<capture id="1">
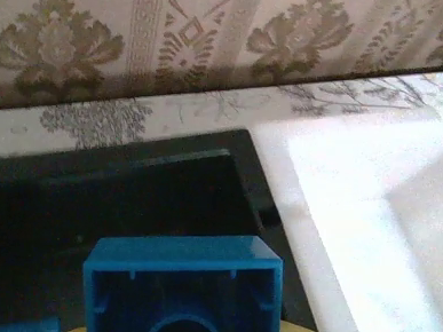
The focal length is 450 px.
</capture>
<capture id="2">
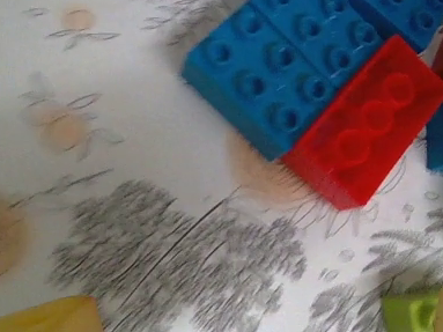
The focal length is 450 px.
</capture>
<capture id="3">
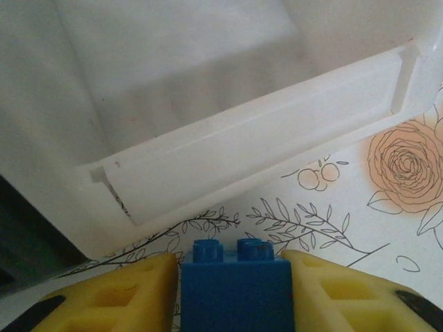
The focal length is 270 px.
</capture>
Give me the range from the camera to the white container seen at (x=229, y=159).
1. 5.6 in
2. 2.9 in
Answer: 2
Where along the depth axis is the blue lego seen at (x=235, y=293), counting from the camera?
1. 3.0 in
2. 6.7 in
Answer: 1
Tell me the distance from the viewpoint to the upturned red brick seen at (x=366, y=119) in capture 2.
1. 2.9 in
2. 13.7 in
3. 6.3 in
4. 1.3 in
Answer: 3
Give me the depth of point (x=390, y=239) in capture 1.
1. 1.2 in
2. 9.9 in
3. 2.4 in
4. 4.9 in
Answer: 2
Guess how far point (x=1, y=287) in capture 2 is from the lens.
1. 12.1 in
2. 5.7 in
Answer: 2
